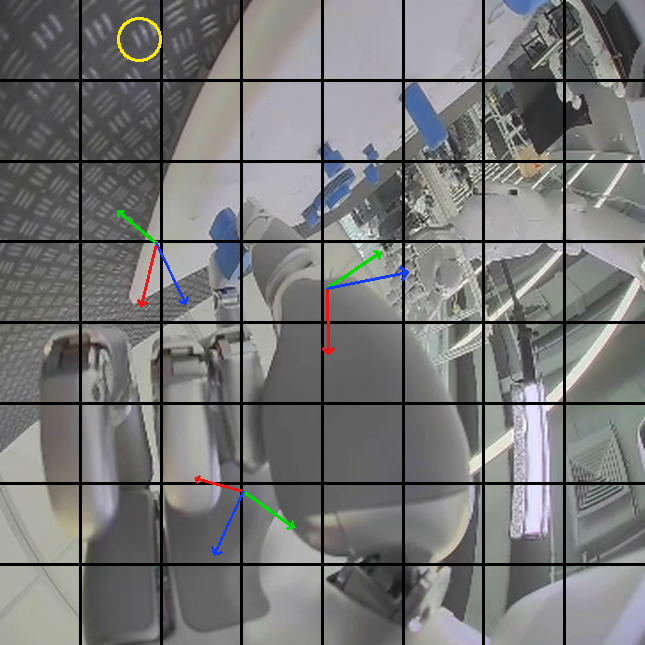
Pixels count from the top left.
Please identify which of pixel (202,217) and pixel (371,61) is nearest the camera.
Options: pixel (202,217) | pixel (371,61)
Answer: pixel (371,61)
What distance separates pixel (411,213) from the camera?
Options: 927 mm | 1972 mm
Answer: 1972 mm
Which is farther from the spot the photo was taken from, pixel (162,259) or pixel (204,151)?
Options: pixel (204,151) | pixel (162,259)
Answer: pixel (162,259)
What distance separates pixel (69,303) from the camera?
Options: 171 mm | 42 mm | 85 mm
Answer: 85 mm
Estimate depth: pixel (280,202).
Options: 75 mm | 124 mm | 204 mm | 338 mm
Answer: 204 mm
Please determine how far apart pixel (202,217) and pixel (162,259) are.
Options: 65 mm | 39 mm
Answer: 39 mm
